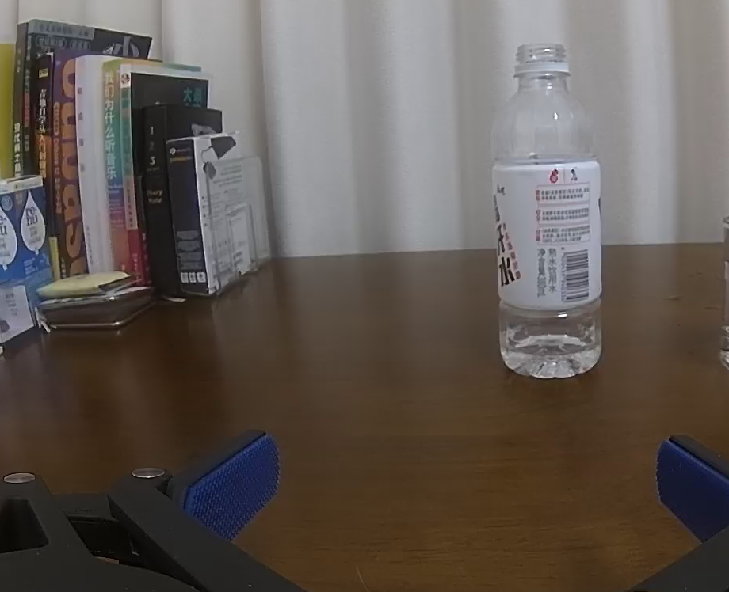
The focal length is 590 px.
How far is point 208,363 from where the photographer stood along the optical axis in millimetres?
401

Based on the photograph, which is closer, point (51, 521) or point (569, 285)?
point (51, 521)

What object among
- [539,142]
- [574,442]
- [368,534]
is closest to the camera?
[368,534]

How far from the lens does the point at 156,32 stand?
70.4 centimetres

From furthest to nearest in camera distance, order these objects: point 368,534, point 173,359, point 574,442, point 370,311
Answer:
point 370,311 > point 173,359 > point 574,442 > point 368,534

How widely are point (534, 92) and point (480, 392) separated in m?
0.162

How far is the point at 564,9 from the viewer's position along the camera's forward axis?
2.054 feet

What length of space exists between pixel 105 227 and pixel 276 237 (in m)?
0.234

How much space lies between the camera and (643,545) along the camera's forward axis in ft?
0.582

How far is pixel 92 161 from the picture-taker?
0.553 meters

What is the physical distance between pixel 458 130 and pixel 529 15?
0.541 ft

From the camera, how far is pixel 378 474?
25.0cm

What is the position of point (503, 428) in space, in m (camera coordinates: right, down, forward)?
(0.065, 0.063, 0.276)

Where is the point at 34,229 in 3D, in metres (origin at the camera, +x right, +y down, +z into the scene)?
(-0.321, -0.064, 0.516)

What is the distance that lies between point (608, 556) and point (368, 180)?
598 millimetres

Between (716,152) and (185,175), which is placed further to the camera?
(716,152)

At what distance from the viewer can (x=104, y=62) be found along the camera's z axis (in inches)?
21.06

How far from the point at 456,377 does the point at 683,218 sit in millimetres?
500

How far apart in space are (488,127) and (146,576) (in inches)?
26.70

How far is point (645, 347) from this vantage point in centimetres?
34.9

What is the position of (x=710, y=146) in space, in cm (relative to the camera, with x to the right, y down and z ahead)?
(41.5, -18.7, 63.2)

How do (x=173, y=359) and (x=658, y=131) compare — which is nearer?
(x=173, y=359)

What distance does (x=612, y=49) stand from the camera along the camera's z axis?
24.67 inches
